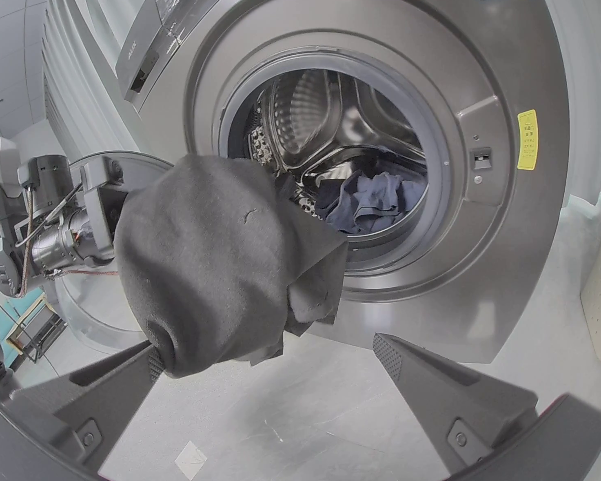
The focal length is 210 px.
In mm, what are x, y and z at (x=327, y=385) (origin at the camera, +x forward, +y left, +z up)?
(479, -76, -363)

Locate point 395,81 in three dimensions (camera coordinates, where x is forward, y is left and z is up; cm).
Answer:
(15.2, -8.8, 13.7)

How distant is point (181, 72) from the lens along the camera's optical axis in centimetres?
21.1

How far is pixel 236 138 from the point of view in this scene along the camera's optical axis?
29.2 centimetres

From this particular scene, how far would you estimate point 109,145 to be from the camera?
3.610 feet

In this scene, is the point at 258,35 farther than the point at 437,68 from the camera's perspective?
Yes

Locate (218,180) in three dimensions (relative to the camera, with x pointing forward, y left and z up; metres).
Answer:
(0.125, 0.051, 0.038)

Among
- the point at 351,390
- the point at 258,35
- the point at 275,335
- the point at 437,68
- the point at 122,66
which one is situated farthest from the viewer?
the point at 351,390

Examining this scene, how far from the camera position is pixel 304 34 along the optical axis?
152mm

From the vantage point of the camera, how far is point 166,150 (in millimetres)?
339

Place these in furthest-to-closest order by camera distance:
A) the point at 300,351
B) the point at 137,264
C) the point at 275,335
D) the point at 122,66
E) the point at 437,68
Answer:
the point at 300,351 > the point at 122,66 > the point at 437,68 > the point at 275,335 > the point at 137,264

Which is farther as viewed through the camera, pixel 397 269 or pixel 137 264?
pixel 397 269

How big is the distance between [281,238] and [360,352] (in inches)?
20.95

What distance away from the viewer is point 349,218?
0.463 metres

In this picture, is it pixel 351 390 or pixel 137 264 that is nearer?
pixel 137 264

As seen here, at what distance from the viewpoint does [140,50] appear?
0.190 metres

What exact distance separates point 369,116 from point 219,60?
1.092 feet

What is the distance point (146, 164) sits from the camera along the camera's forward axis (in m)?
0.275

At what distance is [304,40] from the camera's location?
0.514ft

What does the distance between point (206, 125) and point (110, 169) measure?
0.180m

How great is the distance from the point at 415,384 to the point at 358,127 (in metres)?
0.490

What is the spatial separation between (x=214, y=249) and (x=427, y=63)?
221 millimetres

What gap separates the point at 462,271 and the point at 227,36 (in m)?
0.406
